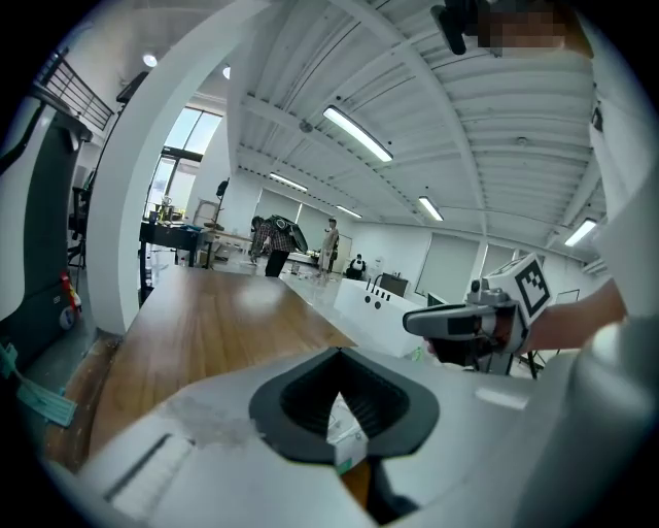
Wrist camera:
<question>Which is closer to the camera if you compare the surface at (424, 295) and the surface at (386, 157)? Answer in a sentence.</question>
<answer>Out of the surface at (424, 295) and the surface at (386, 157), closest to the camera is the surface at (386, 157).</answer>
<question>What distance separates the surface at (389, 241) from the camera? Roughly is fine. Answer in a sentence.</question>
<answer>The estimated depth of the surface at (389, 241) from the camera is 5.0 meters.</answer>
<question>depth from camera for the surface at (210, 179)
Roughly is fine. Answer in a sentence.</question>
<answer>The distance from the camera to the surface at (210, 179) is 3.9 meters.</answer>
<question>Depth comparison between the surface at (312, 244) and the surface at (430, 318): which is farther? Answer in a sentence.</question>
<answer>Between the surface at (312, 244) and the surface at (430, 318), the one lying at greater depth is the surface at (312, 244).</answer>
